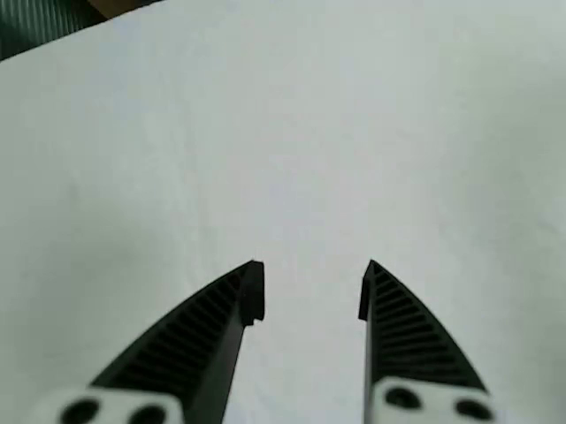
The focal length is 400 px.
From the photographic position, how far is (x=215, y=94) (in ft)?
1.173

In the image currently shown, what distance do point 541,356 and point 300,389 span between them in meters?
0.175

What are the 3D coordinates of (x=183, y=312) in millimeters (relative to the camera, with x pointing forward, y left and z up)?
(102, 25, -26)

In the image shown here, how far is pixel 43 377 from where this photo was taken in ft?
1.143

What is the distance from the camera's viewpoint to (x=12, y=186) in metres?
0.381

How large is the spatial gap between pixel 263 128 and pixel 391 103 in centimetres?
10.8

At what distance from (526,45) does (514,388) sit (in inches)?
10.23

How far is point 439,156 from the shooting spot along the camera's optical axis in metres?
0.315

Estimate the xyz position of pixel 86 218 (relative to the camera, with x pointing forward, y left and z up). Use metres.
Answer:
(0.362, 0.177, -0.006)

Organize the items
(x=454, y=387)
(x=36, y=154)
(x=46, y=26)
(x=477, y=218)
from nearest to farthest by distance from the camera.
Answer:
1. (x=454, y=387)
2. (x=477, y=218)
3. (x=36, y=154)
4. (x=46, y=26)

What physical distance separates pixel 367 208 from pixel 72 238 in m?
0.263

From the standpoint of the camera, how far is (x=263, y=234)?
331mm

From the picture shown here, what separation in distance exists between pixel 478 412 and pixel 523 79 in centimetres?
31.6

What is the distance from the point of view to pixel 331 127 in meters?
0.334

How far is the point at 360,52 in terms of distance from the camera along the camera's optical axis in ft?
1.113

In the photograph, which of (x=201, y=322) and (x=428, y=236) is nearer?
(x=201, y=322)

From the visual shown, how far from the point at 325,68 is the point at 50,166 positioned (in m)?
0.269

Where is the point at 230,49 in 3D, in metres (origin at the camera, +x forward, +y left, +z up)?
(0.361, 0.047, 0.147)

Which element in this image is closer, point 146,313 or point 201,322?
point 201,322

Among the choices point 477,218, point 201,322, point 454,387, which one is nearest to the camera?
point 454,387

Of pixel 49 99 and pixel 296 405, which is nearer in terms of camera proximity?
pixel 296 405

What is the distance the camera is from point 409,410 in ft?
0.237

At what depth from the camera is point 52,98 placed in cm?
38.6
